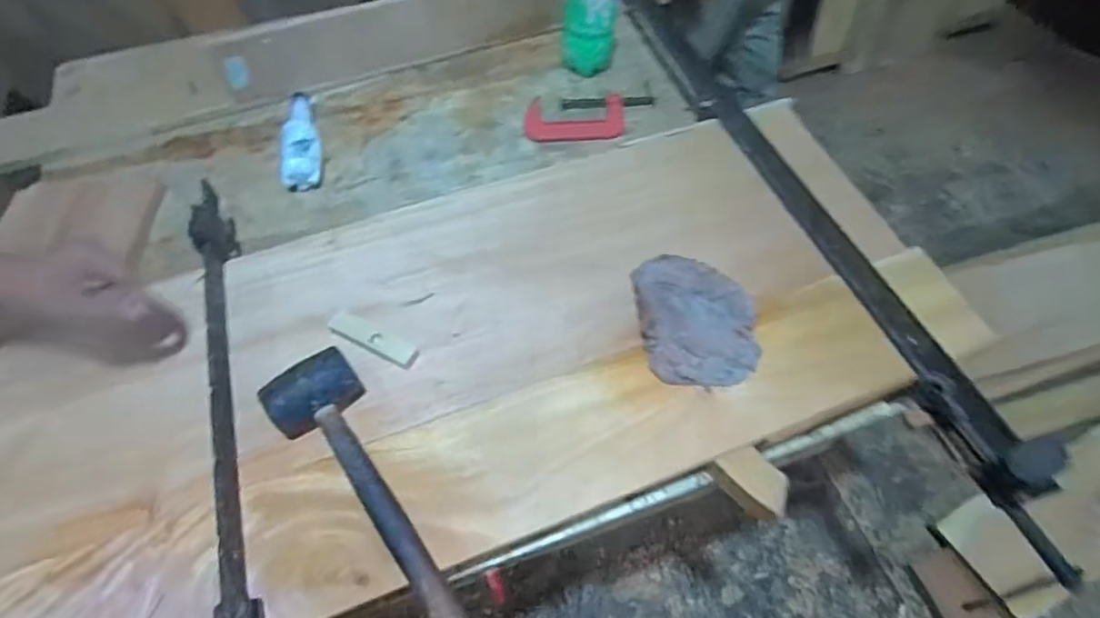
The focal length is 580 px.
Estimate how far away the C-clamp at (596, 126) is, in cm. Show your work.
Endpoints: (525, 111), (653, 104)
Real span ≈ 21.7 cm
Span in pixels = √((653 − 525)² + (111 − 104)²) = 128 px
Depth = focal length × real span ÷ span in pixels = 580 × 21.7 ÷ 128 = 98.3 cm
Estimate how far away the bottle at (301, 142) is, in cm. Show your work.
Endpoints: (301, 92), (301, 191)
Real span ≈ 16.0 cm
Span in pixels = 191 − 92 = 99 px
Depth = focal length × real span ÷ span in pixels = 580 × 16.0 ÷ 99 = 93.7 cm
